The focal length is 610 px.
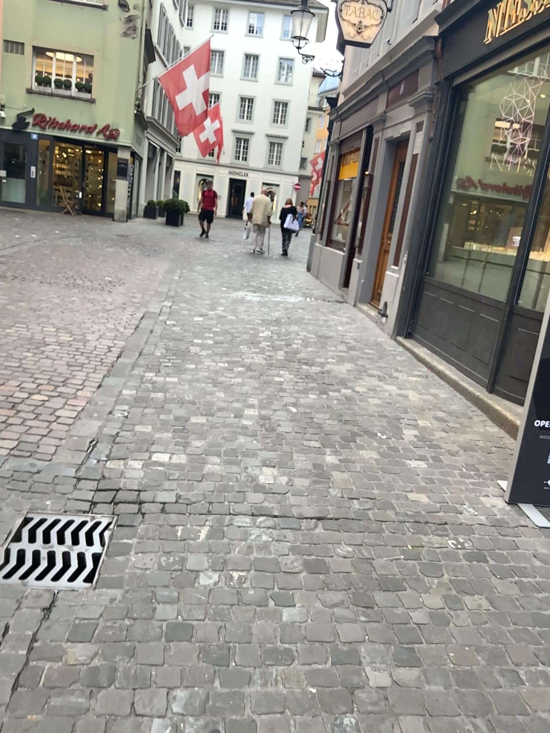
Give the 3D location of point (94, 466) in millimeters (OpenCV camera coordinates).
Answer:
(-900, 543, 3068)

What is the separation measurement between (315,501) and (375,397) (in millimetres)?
1841

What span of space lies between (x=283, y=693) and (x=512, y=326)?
352 cm

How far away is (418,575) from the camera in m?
2.42

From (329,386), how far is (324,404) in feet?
1.41

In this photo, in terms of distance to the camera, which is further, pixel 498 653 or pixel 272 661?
pixel 498 653

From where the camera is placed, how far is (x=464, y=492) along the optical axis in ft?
10.5

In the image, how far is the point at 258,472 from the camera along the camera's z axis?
10.4 feet

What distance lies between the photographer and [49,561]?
2.27 meters

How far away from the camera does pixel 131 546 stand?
2.42m

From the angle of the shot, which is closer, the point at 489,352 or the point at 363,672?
the point at 363,672

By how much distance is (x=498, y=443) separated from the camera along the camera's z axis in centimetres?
401

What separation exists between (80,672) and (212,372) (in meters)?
3.06

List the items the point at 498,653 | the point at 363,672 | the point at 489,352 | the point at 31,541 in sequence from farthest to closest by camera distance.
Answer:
the point at 489,352 → the point at 31,541 → the point at 498,653 → the point at 363,672

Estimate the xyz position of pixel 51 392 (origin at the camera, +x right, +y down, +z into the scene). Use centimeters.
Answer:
(-142, 22, 390)

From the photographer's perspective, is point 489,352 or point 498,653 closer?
point 498,653

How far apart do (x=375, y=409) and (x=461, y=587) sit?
2.08 metres

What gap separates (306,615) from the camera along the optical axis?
2.12m

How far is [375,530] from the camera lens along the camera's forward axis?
2734 millimetres

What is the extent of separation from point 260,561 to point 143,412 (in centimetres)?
166

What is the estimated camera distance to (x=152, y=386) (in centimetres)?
425

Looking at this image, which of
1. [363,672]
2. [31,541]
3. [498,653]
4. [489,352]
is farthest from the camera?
[489,352]

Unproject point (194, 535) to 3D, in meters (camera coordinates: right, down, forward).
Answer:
(-0.33, 0.74, 2.54)
